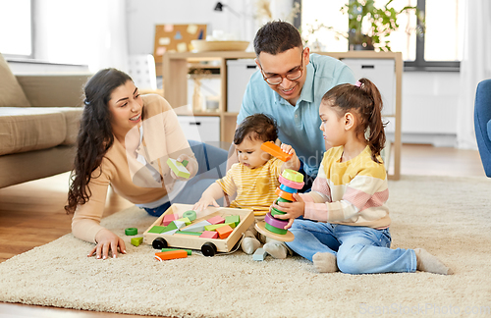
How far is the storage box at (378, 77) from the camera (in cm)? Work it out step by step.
Edge pixels: (383, 58), (384, 115)
Actual size: about 30.9 cm
Size in the image = sqrt((384 - 383)^2 + (115 - 58)^2) = 57 px
Focal length: about 470 px
Depth = focal length * actual size / size in the image = 470 * 30.9 / 57 = 254.8 cm
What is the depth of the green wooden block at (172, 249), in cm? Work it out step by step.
Edge pixels: (161, 249), (191, 252)
Actual size: about 8.5 cm
Size in the image = sqrt((191 - 161)^2 + (252 - 249)^2) = 30 px
Depth = focal length * actual size / size in the image = 470 * 8.5 / 30 = 133.2 cm
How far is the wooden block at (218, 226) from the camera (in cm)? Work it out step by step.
Edge pixels: (204, 228), (235, 225)
Actual size: about 9.1 cm
Size in the image = sqrt((235 - 204)^2 + (228 - 225)^2) = 31 px
Depth = focal length * actual size / size in the image = 470 * 9.1 / 31 = 138.0 cm
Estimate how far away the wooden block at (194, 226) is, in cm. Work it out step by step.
Edge pixels: (180, 230), (208, 222)
Actual size: about 8.4 cm
Size in the image = sqrt((208 - 180)^2 + (230 - 222)^2) = 29 px
Depth = focal length * actual size / size in the image = 470 * 8.4 / 29 = 136.1 cm
